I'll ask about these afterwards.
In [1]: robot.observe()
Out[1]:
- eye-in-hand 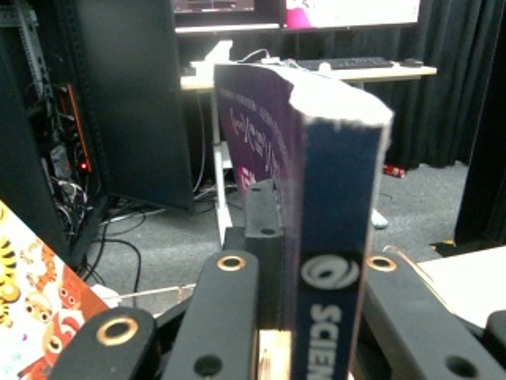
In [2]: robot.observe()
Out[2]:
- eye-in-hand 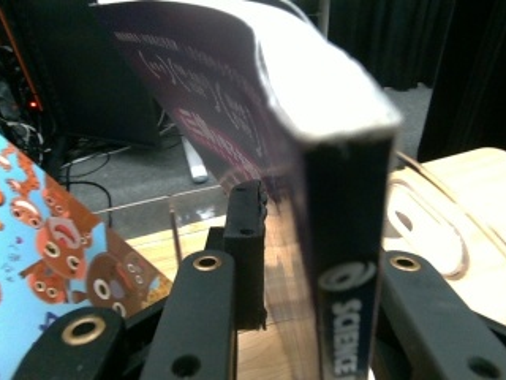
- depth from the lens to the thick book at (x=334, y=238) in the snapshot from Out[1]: 0.05 metres
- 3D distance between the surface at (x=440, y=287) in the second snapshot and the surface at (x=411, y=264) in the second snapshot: 0.01 metres
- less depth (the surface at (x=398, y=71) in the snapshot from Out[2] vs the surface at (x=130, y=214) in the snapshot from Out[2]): the surface at (x=130, y=214) in the snapshot from Out[2]
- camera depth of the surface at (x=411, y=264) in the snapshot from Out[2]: 0.07 metres
